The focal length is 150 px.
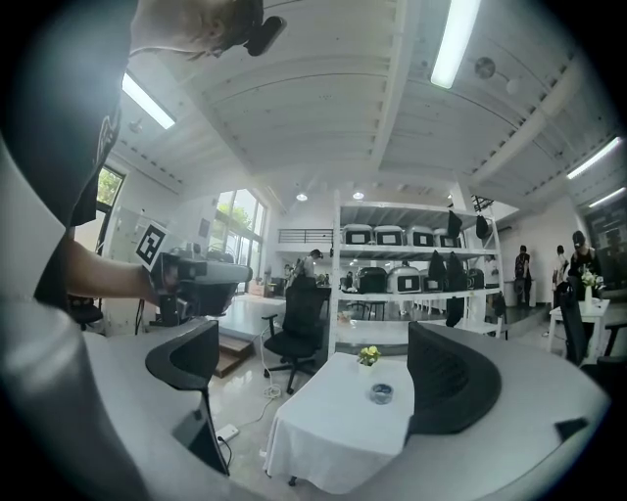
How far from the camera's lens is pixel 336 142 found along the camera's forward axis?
66.88 inches

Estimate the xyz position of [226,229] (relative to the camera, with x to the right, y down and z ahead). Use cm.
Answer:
(-265.7, -72.9, 422.1)

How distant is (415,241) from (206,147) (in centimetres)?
296.0

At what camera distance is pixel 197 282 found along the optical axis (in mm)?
183

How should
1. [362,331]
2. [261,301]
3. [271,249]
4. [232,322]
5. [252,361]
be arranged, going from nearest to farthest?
[362,331]
[252,361]
[232,322]
[261,301]
[271,249]

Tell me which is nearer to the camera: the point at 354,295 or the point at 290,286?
the point at 354,295

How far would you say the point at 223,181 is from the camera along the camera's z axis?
2.334m

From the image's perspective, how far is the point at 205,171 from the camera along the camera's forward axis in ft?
7.038

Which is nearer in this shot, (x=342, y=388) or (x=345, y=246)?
(x=342, y=388)

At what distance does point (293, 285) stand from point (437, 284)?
5.358ft

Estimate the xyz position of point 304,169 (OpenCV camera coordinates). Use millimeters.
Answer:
(-125, -1278, 2105)

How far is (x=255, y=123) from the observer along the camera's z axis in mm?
1404

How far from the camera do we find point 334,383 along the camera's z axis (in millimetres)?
542

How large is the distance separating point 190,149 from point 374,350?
313.9 cm

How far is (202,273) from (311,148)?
2220 millimetres

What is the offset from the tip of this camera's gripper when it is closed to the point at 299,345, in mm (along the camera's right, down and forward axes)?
(-121, 865, 1214)

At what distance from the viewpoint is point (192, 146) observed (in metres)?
1.552

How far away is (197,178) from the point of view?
229.1 centimetres

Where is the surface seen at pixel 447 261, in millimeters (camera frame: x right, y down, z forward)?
(1340, 89, 1177)

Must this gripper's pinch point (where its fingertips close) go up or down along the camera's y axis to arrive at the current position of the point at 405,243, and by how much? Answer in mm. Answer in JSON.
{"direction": "up", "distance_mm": 149}

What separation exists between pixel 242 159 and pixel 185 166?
4.026ft

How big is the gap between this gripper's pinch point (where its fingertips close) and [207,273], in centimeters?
17.0

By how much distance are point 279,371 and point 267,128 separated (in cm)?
292.5

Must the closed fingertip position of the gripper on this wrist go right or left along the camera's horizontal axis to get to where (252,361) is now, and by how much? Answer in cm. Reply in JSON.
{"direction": "left", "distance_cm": 75.7}

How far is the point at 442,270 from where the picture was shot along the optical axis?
1.049 metres

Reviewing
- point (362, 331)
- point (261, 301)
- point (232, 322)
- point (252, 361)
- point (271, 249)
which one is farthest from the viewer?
point (271, 249)

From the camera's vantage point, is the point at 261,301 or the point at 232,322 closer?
the point at 232,322
